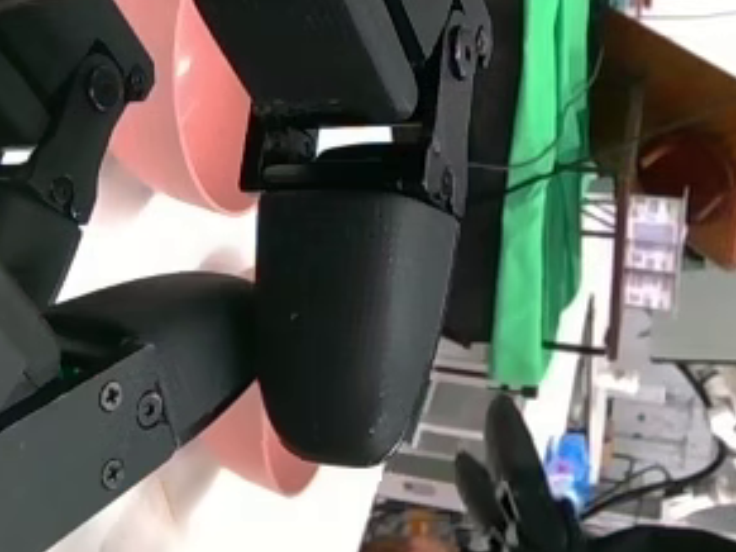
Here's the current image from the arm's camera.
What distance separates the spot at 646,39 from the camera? About 1.258 m.
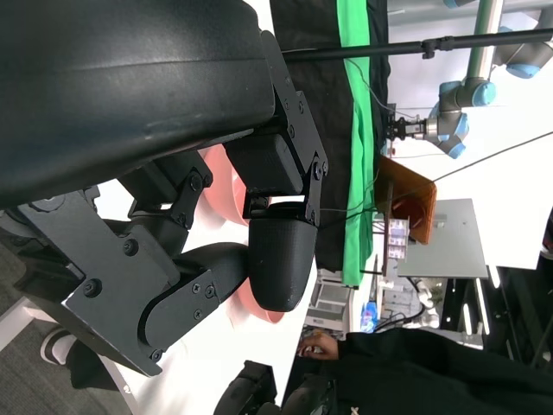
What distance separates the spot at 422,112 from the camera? About 1.835 m.
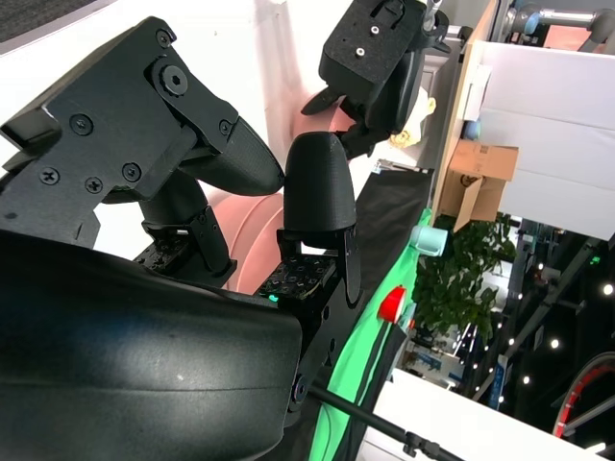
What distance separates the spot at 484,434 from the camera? About 1.713 m.
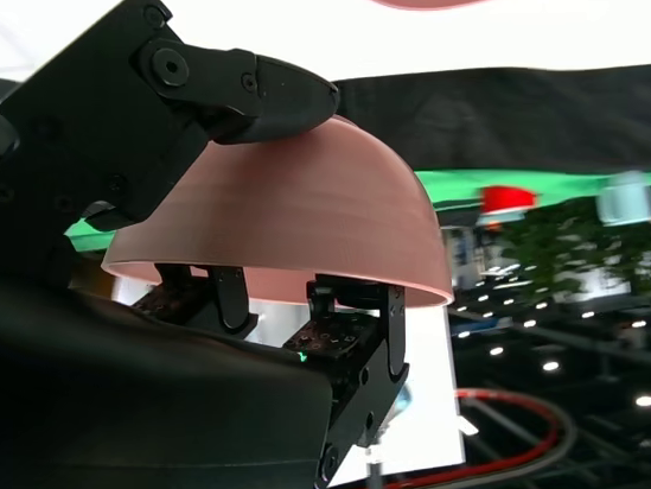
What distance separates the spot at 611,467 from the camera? About 3.382 m.
